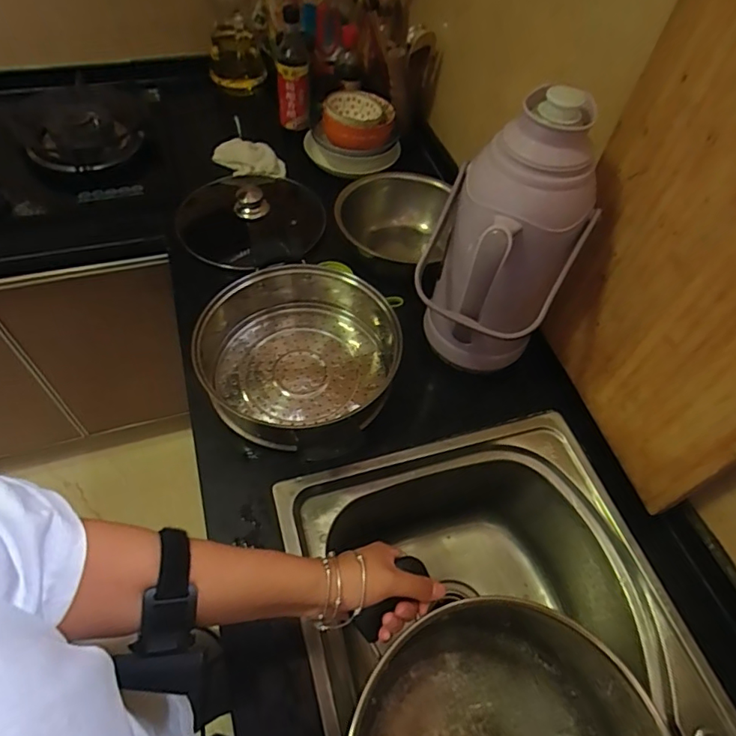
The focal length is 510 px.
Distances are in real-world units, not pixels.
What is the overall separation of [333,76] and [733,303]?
972mm

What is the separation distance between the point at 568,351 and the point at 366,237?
440mm

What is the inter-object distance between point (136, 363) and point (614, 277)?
1.049m

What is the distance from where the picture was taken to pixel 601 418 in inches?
27.50

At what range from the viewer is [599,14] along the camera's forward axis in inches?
25.91

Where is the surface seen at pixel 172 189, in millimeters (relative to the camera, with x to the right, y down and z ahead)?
(-386, -353, 1001)

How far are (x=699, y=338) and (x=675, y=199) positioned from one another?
5.80 inches

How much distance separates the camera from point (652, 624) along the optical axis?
0.595 metres

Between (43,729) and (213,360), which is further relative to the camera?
(213,360)

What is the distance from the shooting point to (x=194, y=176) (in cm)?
102.2

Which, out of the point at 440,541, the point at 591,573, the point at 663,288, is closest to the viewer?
the point at 663,288

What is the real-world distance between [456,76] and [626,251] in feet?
2.036

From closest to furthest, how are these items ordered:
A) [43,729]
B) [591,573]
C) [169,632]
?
[43,729] → [169,632] → [591,573]

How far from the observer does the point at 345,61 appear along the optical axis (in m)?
1.128

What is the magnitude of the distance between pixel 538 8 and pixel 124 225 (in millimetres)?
788

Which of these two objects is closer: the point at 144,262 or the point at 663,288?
the point at 663,288

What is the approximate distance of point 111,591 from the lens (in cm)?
33.6

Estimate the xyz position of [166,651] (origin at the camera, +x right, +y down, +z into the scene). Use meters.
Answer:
(-0.145, 0.204, 0.365)

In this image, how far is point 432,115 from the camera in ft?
3.578

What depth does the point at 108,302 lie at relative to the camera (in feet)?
3.433

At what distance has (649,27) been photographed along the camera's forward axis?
23.18 inches

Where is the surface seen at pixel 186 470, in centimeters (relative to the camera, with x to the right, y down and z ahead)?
(-51.3, 28.9, 142.9)

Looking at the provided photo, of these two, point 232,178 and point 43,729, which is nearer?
point 43,729
